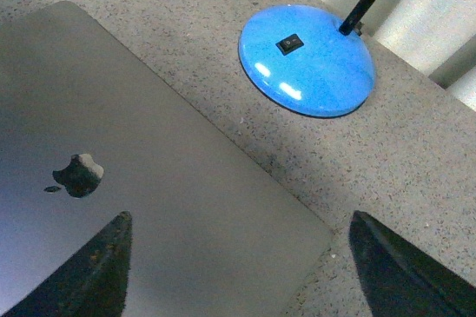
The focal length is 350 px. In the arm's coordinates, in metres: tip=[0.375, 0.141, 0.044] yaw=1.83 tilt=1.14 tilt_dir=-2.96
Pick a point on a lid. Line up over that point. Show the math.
Lid: pixel (61, 175)
Spot straight below the gripper: (181, 305)
Gap right in the image ≈ -0.086 m
Gap up in the image ≈ 0.076 m
Image right, in the arm's axes = (cos(yaw), sin(yaw)) = (cos(1.83), sin(1.83)) = (-0.256, 0.967)
Image up, in the arm's axes = (-sin(yaw), cos(yaw)) = (-0.967, -0.256)
Move = gap right · image right + gap up · image up = -0.086 · (-0.256, 0.967) + 0.076 · (-0.967, -0.256) = (-0.051, -0.103) m
New position = tip + move = (0.375, 0.141) + (-0.051, -0.103) = (0.324, 0.038) m
Length of the move = √((-0.051)² + (-0.103)²) = 0.115 m
Lined up already (within 0.02 m)? 0.115 ≥ 0.02, so no
